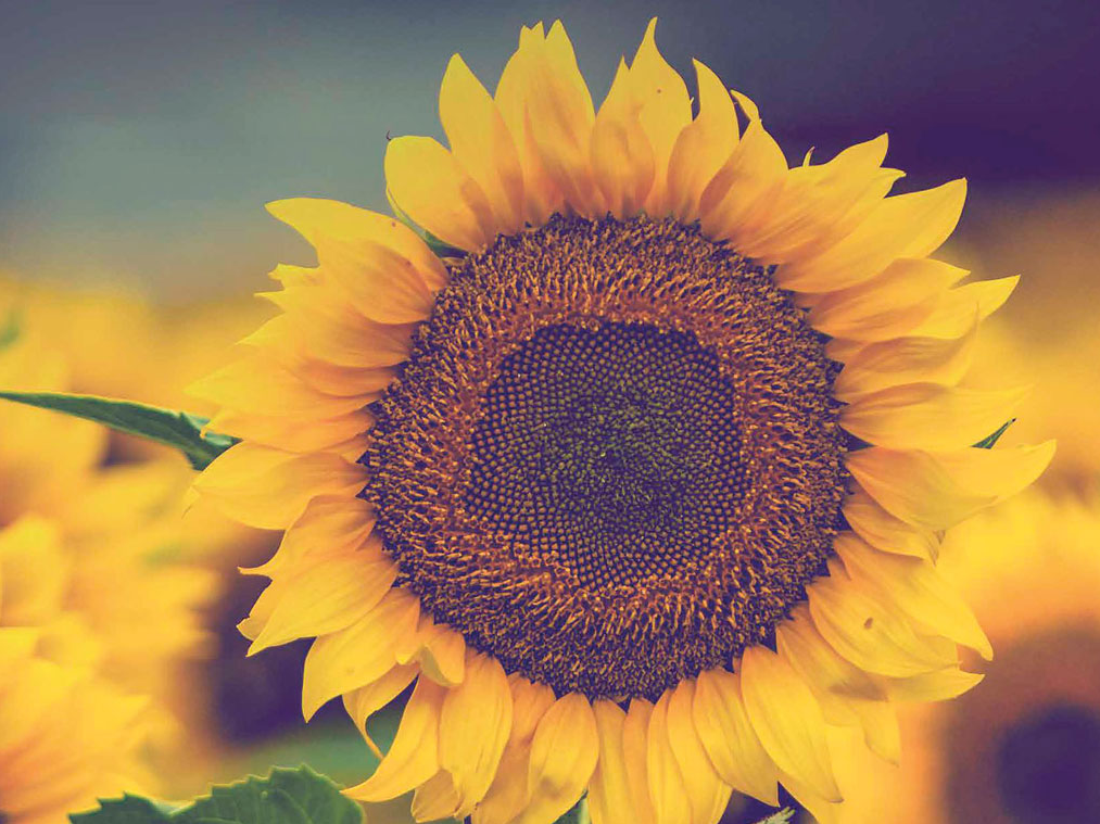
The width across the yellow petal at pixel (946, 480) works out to 1.9 cm.
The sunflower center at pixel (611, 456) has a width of 12.4 cm.
